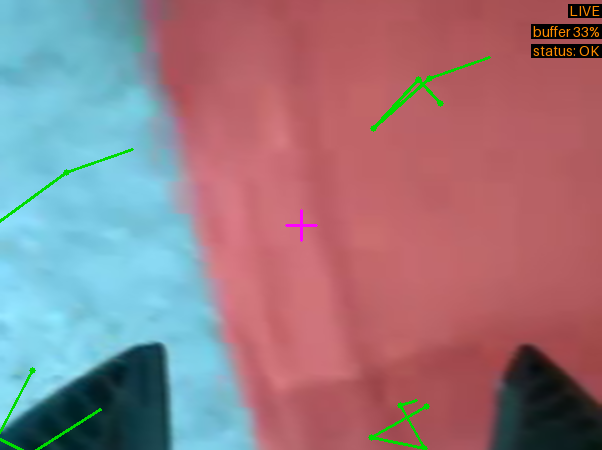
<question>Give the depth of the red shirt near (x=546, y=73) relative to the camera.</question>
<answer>163 mm</answer>
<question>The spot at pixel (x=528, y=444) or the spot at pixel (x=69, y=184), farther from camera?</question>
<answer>The spot at pixel (x=69, y=184)</answer>
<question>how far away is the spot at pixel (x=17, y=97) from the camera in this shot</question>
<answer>154 mm</answer>
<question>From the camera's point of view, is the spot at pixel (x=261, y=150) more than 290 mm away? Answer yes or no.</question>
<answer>No</answer>
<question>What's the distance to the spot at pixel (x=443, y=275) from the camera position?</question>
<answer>178 mm</answer>
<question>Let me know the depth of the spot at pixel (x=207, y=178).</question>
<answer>164 mm</answer>
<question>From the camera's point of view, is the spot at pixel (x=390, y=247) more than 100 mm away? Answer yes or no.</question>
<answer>Yes</answer>
